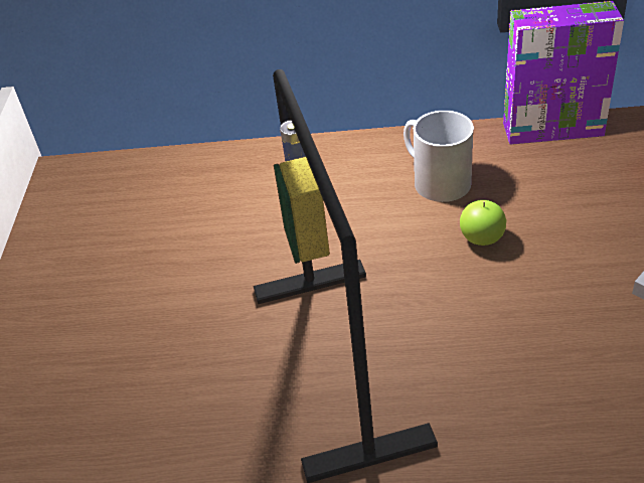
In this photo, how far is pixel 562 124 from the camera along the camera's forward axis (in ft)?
4.512

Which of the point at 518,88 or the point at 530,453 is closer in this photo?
the point at 530,453

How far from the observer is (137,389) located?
3.622ft

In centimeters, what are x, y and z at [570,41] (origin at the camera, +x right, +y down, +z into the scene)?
(37.4, -30.1, 127.1)

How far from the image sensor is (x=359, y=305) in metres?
0.811

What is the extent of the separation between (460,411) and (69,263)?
638 millimetres

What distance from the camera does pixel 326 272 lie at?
1.210 metres

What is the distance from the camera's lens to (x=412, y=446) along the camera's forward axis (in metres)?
0.991

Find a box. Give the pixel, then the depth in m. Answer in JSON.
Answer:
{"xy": [560, 71], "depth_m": 1.307}

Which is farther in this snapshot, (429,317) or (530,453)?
(429,317)

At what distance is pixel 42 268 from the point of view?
1.290 metres

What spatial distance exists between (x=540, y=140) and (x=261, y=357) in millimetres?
612

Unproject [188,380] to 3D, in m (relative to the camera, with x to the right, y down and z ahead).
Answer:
(-0.175, 0.183, 1.107)

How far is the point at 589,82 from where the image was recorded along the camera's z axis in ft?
4.332

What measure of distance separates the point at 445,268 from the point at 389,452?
0.321 metres

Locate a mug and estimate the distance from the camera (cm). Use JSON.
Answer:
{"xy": [441, 162], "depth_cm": 126.1}

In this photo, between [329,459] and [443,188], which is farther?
[443,188]

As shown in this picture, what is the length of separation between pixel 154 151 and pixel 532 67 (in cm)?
65.4

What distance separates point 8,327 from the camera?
1.207 m

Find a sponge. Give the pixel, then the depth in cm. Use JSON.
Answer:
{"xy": [302, 210], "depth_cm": 87.2}
